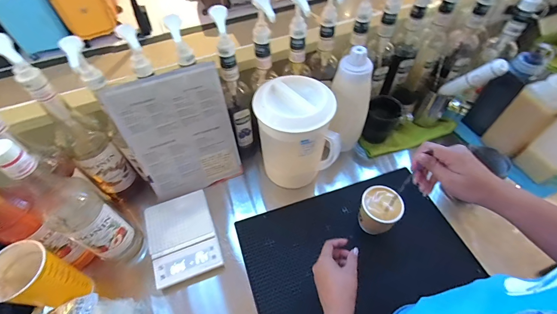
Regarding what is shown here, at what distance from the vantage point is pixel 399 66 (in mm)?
735

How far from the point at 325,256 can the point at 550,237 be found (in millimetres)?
303

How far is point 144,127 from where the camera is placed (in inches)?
21.31

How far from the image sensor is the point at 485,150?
2.008 feet

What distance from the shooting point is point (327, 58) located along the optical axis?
0.644m

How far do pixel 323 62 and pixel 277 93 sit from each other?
0.557 feet

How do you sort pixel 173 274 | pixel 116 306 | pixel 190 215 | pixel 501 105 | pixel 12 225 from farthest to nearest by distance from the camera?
pixel 501 105 > pixel 190 215 > pixel 173 274 > pixel 116 306 > pixel 12 225

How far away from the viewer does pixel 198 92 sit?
1.769 feet

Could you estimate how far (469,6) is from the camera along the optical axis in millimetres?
818

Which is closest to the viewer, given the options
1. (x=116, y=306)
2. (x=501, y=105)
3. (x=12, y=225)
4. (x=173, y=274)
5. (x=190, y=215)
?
(x=12, y=225)

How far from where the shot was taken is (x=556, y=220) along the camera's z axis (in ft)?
1.171

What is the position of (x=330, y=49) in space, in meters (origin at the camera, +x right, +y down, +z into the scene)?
(0.116, -0.240, 0.629)

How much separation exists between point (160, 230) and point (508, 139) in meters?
0.841

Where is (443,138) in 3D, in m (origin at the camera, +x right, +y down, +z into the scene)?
(0.448, -0.050, 0.767)

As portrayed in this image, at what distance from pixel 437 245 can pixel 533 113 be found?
1.187ft

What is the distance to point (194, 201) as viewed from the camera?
25.20 inches

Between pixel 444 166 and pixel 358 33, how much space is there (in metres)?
0.358

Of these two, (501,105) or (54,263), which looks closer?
(54,263)

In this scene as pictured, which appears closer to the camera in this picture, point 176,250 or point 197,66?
point 197,66

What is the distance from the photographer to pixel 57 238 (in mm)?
496

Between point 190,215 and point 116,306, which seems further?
point 190,215

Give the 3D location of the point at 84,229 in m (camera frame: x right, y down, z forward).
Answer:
(-0.325, 0.121, 0.468)

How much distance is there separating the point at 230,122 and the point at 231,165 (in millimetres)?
117
